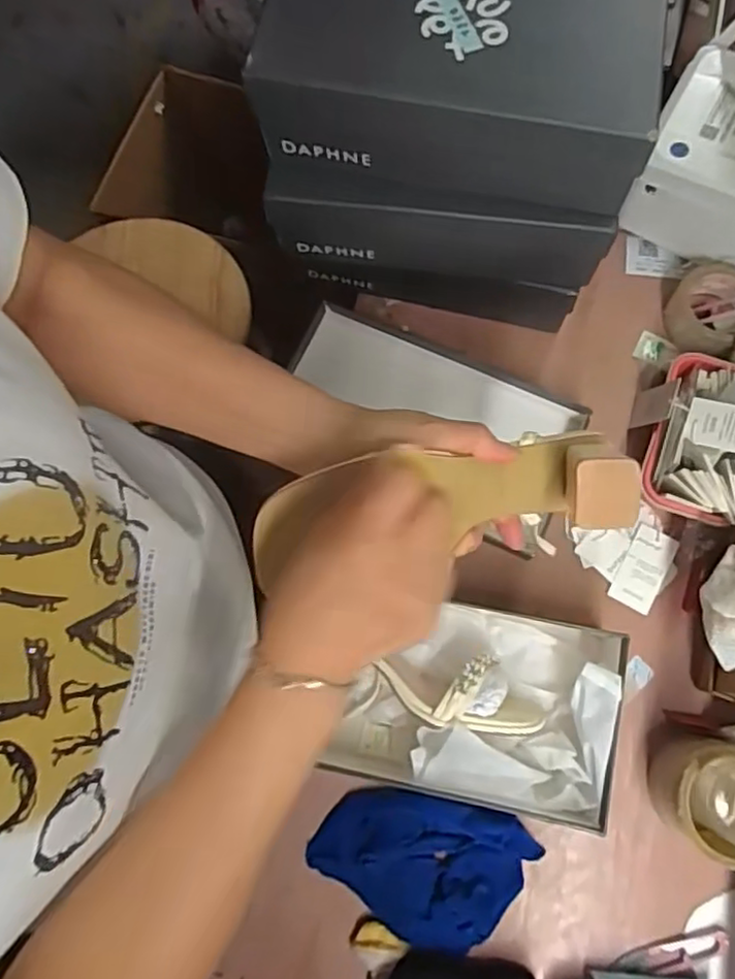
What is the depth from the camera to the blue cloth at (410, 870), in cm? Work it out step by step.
Edge pixels: (335, 805), (502, 918)
Real size across the line of sight: about 17.4 cm
Size in the image = sqrt((502 - 335)^2 + (918 - 805)^2) = 202 px
Focal length: about 660 px
Depth = focal length * real size / size in the image = 660 * 17.4 / 202 = 56.9 cm
